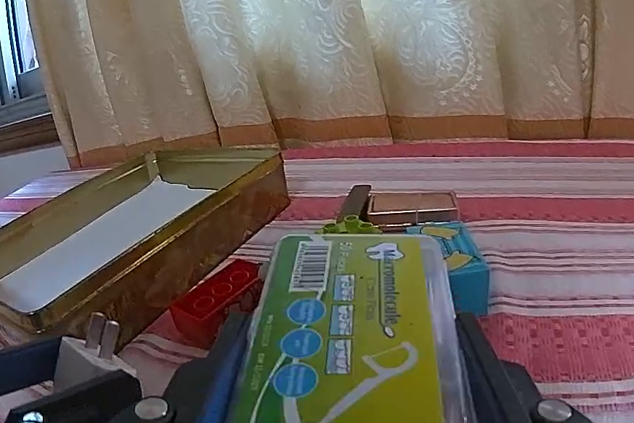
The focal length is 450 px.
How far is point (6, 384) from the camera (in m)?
0.13
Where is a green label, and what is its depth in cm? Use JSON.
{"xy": [342, 354], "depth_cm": 9.6}
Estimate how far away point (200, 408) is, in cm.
7.8
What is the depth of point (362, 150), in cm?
56.3
